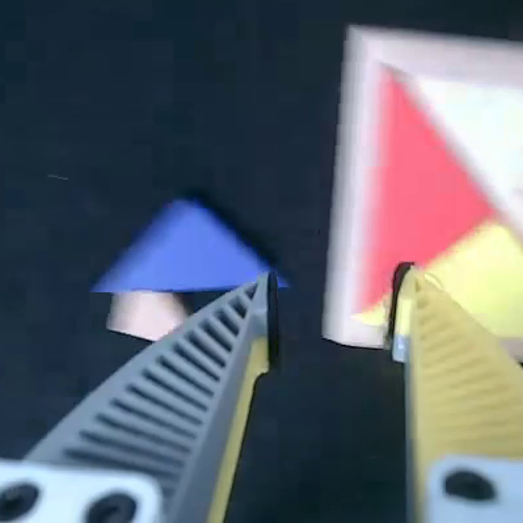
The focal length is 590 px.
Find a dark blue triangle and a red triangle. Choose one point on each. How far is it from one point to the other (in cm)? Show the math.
Dark blue triangle: pixel (186, 251), depth ≈ 22.3 cm
Red triangle: pixel (429, 202), depth ≈ 22.7 cm
Gap in the image plane ≈ 9.4 cm
Depth gap = 22.7 - 22.3 = 0.4 cm
Distance = √(gap in the image plane² + depth gap²) = √(9.4² + 0.4²) = 9.4 cm
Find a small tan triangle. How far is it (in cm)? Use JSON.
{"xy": [150, 316], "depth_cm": 23.9}
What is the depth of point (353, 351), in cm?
24.8
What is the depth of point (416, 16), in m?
0.20
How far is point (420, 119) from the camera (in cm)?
21.6
